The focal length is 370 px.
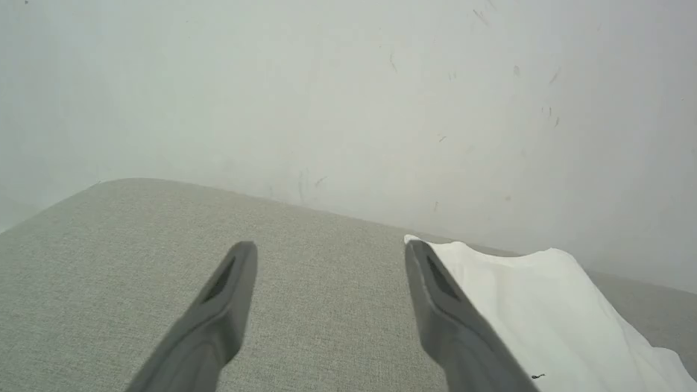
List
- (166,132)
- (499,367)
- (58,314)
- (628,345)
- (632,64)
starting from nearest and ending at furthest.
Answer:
(499,367) < (58,314) < (628,345) < (632,64) < (166,132)

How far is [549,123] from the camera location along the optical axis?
634 mm

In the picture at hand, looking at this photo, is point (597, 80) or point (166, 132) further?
point (166, 132)

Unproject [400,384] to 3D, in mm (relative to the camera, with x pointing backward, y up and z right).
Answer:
(-281, -144, 40)

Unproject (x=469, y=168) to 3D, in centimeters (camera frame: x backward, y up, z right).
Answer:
(-67.6, 5.0, 21.9)

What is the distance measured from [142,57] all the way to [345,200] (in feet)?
1.46

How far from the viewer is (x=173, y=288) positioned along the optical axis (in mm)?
333

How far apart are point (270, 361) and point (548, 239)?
62.9cm

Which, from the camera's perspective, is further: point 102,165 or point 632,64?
point 102,165

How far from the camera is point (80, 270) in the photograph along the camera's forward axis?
337 millimetres

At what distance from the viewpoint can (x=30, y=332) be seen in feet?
0.88

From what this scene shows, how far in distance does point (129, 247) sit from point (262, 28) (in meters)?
0.41

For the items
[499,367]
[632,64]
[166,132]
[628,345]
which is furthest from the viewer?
[166,132]

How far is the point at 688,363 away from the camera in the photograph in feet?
1.23

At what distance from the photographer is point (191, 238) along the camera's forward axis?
1.365 feet

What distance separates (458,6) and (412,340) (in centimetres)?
50.4

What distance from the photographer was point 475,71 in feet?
2.00

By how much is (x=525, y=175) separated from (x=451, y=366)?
674 mm

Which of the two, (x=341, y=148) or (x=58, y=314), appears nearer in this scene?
(x=58, y=314)

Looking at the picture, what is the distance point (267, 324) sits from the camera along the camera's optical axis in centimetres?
31.1

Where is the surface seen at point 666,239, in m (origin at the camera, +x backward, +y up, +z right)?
(-0.702, -0.085, 0.616)

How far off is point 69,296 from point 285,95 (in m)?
0.45

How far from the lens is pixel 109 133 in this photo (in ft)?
2.31
